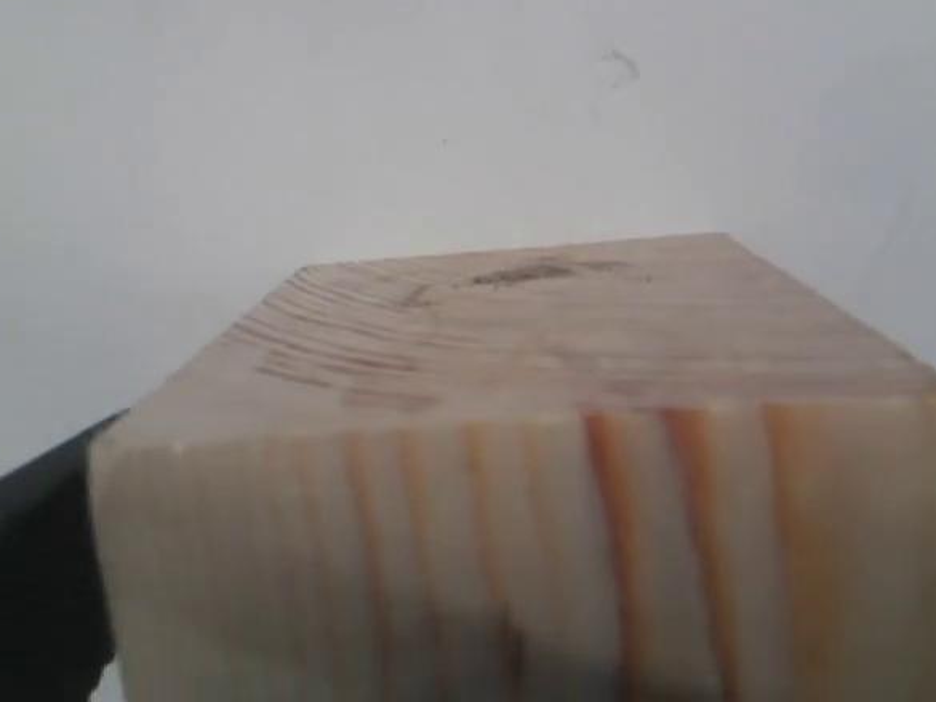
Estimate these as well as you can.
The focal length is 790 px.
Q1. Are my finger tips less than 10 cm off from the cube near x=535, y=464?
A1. yes

